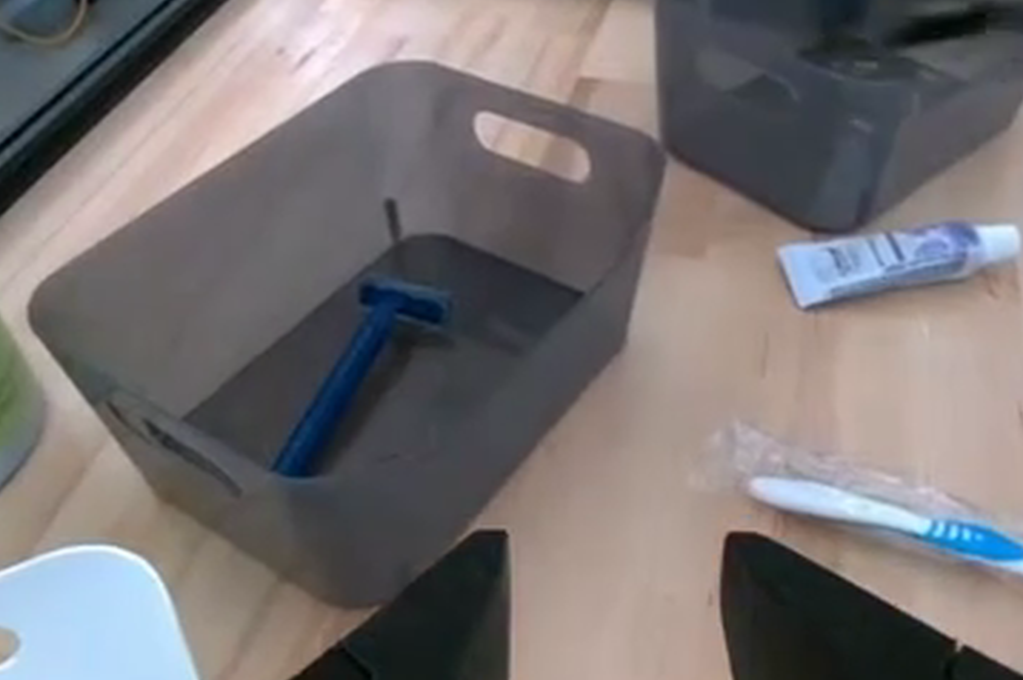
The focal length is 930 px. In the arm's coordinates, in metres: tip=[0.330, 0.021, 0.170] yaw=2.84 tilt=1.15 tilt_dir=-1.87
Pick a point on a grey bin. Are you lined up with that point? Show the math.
Grey bin: pixel (195, 321)
Where the gripper would land if lowered vertically: below the image
Gap right in the image: about -0.139 m
Gap up in the image: about 0.210 m
Image right, in the arm's axes = (cos(yaw), sin(yaw)) = (cos(2.84), sin(2.84)) = (-0.955, 0.297)
Image up, in the arm's axes = (-sin(yaw), cos(yaw)) = (-0.297, -0.955)
Move = gap right * image right + gap up * image up = -0.139 * (-0.955, 0.297) + 0.210 * (-0.297, -0.955) = (0.070, -0.242) m
Target = tip + move = (0.330, 0.021) + (0.070, -0.242) = (0.400, -0.221) m
Length of the move = sqrt(0.070^2 + (-0.242)^2) = 0.252 m
Lined up (within 0.02 m)? 0.252 >= 0.02, so no
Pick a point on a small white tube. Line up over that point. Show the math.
Small white tube: pixel (850, 267)
Where the gripper would land if lowered vertically: below the image
Gap right in the image: about 0.126 m
Gap up in the image: about 0.272 m
Image right, in the arm's axes = (cos(yaw), sin(yaw)) = (cos(2.84), sin(2.84)) = (-0.955, 0.297)
Image up, in the arm's axes = (-sin(yaw), cos(yaw)) = (-0.297, -0.955)
Move = gap right * image right + gap up * image up = 0.126 * (-0.955, 0.297) + 0.272 * (-0.297, -0.955) = (-0.201, -0.222) m
Target = tip + move = (0.330, 0.021) + (-0.201, -0.222) = (0.129, -0.201) m
Length of the move = sqrt((-0.201)^2 + (-0.222)^2) = 0.299 m
Lined up to begin with (within 0.02 m)? 0.299 >= 0.02, so no
